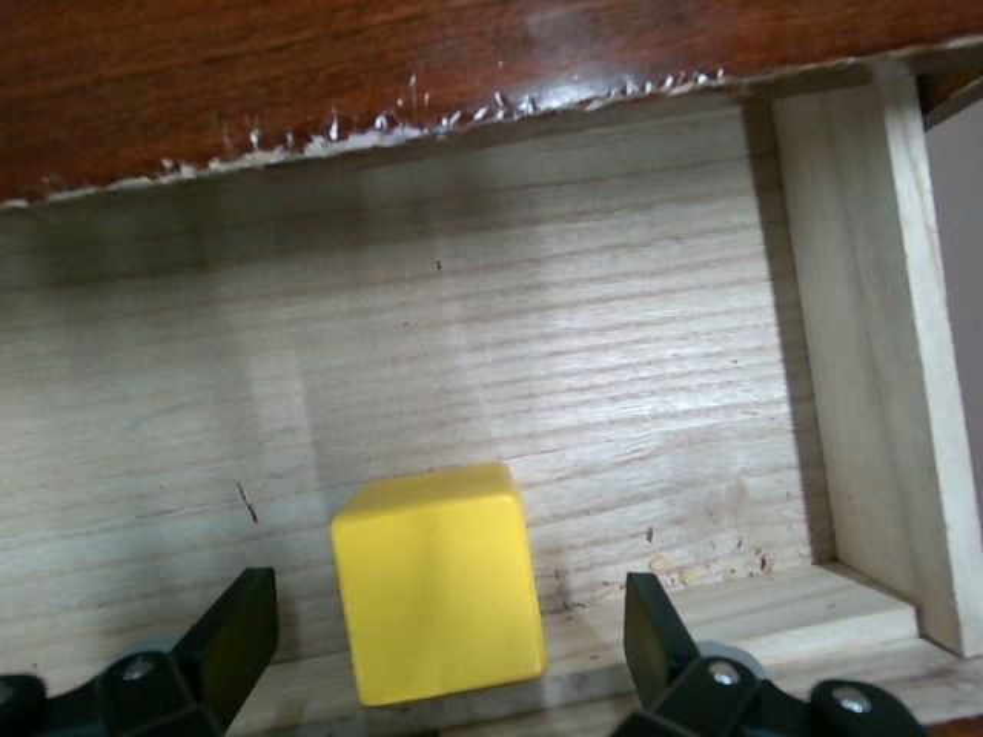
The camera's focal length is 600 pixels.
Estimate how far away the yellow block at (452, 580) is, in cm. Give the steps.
True size ≈ 4.9 cm
Endpoints: (343, 599), (531, 568)
Apparent size = √((531 − 343)² + (599 − 568)²) = 191 px
Depth = focal length × true size / apparent size = 600 × 4.9 / 191 = 15.4 cm
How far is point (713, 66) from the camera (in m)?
0.115
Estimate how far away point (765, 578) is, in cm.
20.3
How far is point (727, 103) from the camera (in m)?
0.126
